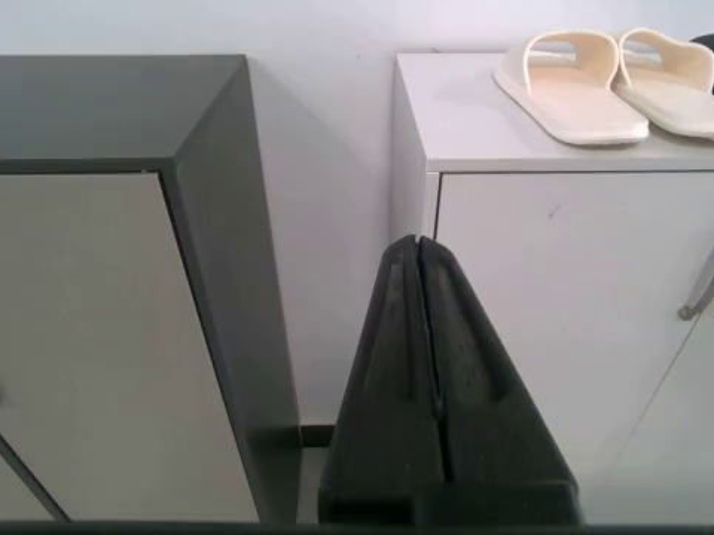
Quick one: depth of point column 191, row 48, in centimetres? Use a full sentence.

The camera sees point column 191, row 48 at a depth of 52.7 cm.

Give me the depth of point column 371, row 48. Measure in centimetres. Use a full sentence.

From the viewpoint of this photo, point column 371, row 48 is 52.6 cm away.

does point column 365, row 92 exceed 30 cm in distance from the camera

Yes

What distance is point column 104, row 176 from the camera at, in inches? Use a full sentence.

From the lens, point column 104, row 176 is about 12.7 in away.

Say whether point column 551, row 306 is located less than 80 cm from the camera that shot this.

Yes

